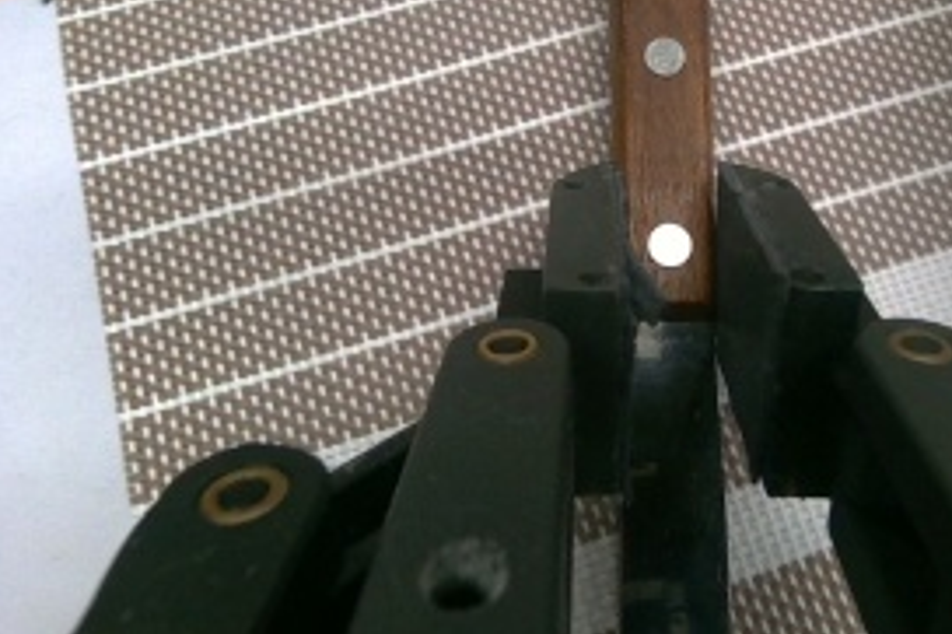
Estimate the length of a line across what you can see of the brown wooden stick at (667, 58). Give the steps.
Physical size ≈ 1.2 cm
Edge pixels: (615, 60), (709, 57)
Size in pixels = √((709 - 615)² + (60 - 57)²) = 94 px
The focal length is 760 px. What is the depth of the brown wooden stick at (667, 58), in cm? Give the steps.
Distance from the camera = focal length × physical size / size in pixels = 760 × 1.2 / 94 = 9.7 cm
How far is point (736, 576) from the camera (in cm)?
9.1
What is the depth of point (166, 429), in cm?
10.5
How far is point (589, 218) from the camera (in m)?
0.087
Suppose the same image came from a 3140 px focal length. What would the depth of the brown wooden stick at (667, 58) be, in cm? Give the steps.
Distance from the camera = focal length × physical size / size in pixels = 3140 × 1.2 / 94 = 40.1 cm
